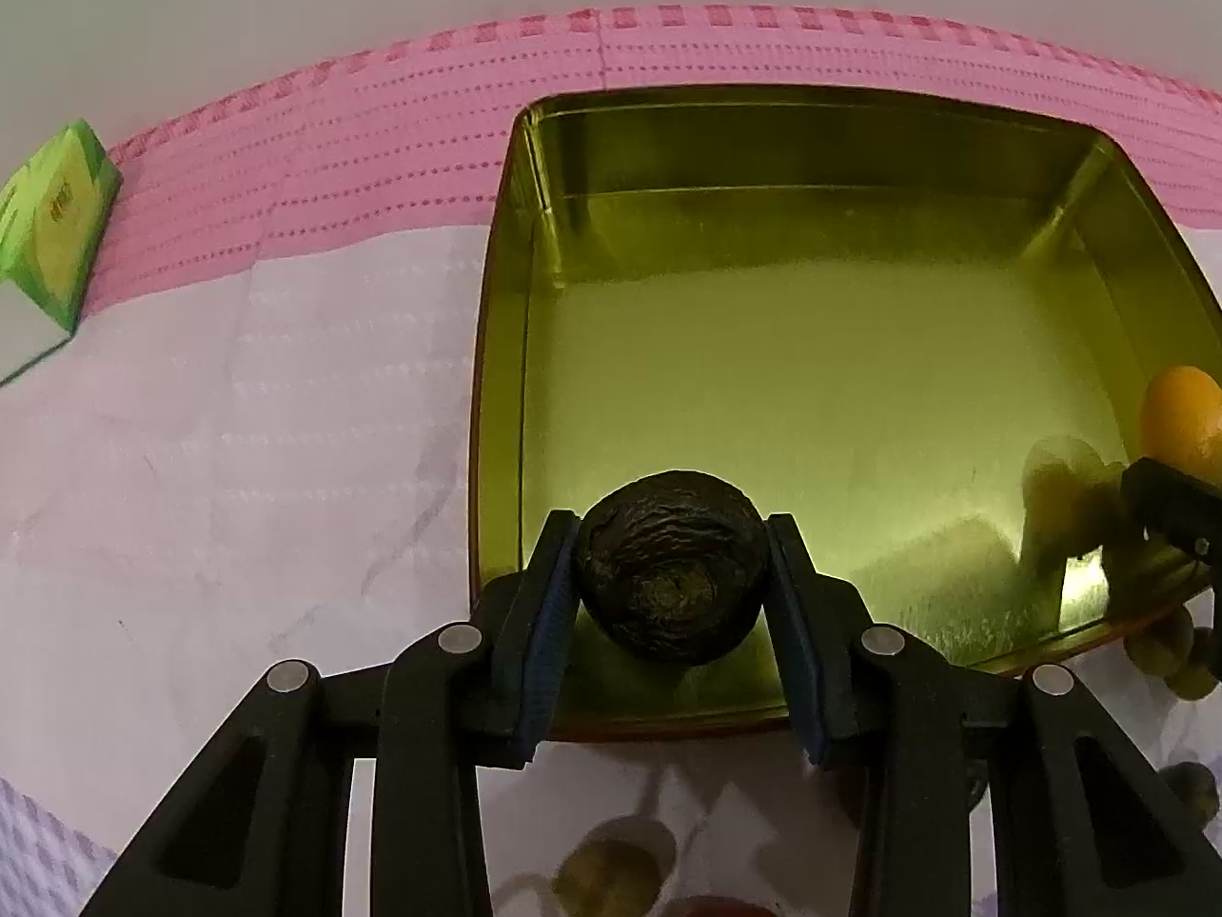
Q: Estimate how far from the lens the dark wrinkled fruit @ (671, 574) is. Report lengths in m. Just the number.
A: 0.103
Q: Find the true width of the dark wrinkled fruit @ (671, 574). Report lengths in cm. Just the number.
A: 3.6
